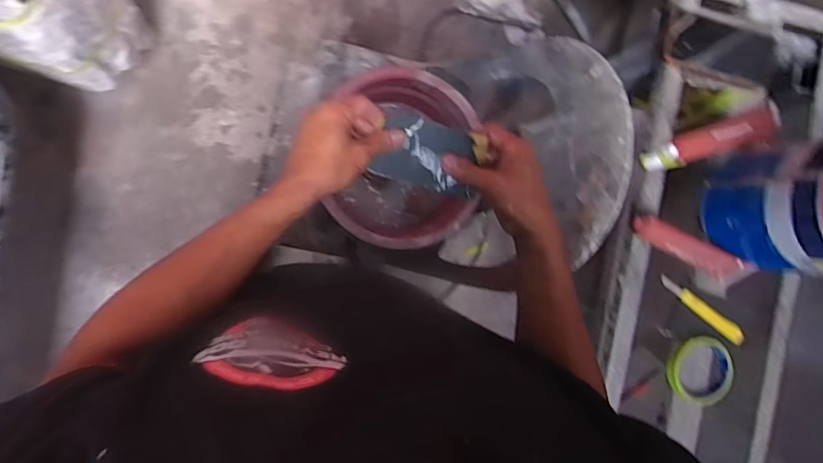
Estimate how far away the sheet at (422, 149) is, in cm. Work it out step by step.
Edge pixels: (367, 166), (472, 193)
True size ≈ 11.0 cm
Apparent size = √((472 − 367)² + (193 − 166)²) = 108 px
Focal length ≈ 520 px
Distance from the camera = focal length × true size ÷ apparent size = 520 × 11.0 ÷ 108 = 53.0 cm
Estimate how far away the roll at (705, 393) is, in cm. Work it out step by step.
Edge pixels: (702, 334), (701, 406)
True size ≈ 10.1 cm
Apparent size = √((702 − 701)² + (406 − 334)²) = 72 px
Distance from the camera = focal length × true size ÷ apparent size = 520 × 10.1 ÷ 72 = 72.9 cm
